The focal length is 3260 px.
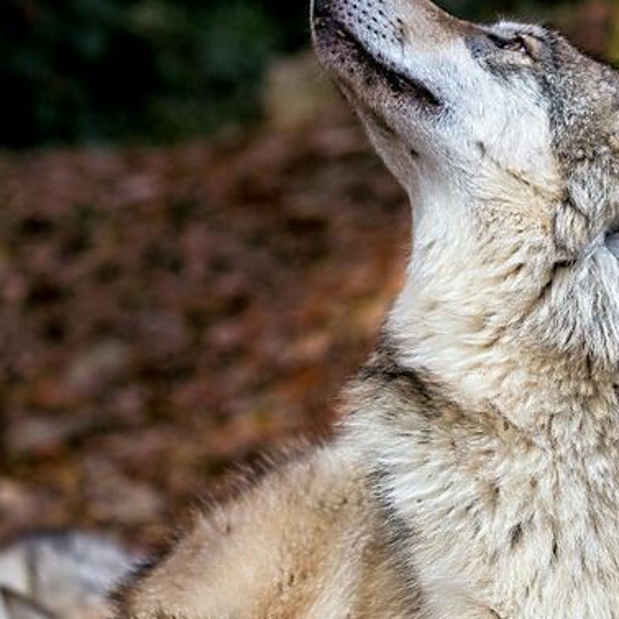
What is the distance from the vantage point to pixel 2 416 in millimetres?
20698

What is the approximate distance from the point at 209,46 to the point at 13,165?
5199mm

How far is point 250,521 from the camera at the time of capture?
10.1 meters

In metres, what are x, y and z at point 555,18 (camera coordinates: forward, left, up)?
(32.30, -2.44, 2.88)

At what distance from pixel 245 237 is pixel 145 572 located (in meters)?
14.8

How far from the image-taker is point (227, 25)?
3642cm

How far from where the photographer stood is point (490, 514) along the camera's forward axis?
847 centimetres

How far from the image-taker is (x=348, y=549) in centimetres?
960

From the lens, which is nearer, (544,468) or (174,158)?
(544,468)

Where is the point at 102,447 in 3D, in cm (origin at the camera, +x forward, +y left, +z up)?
(1993, 126, -84)

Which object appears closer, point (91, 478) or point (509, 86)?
point (509, 86)

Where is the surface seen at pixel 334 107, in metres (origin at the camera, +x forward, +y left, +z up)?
(30.62, -0.23, 1.90)

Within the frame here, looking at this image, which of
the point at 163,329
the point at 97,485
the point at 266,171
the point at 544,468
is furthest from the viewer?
the point at 266,171

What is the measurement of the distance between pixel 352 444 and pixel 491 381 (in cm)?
85

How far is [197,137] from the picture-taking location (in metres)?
34.7

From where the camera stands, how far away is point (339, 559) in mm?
9614

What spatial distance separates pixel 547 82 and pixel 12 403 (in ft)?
38.9

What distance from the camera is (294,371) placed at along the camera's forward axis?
20.3m

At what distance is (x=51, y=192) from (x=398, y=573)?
19696mm

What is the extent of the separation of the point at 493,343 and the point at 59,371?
43.2ft

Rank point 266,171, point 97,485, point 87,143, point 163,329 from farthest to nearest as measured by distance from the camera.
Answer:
point 87,143 > point 266,171 > point 163,329 > point 97,485

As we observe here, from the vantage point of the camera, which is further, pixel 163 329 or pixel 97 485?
pixel 163 329

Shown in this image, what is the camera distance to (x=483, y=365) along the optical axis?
8.88 meters
